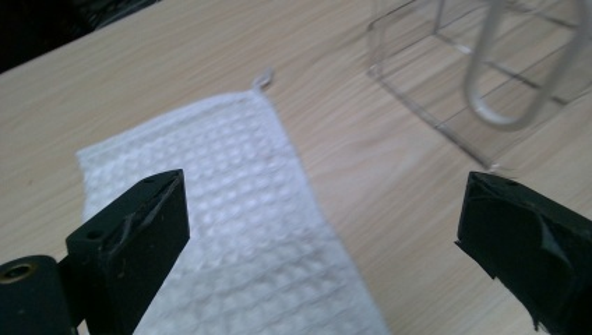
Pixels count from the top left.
From the camera's viewpoint, the closer of the surface at 292,99 and the cloth at pixel 231,210 is the cloth at pixel 231,210.
In this image, the depth of the box at pixel 447,84 is roughly 9.4 inches.
Between the surface at 377,219 and the surface at 98,164, the nearer to the camera turns out to be the surface at 377,219.
In this photo, of the surface at 240,311 and the surface at 430,141, the more distant one is the surface at 430,141.
From the viewpoint of this photo, the surface at 429,172 is 7.9 inches away.
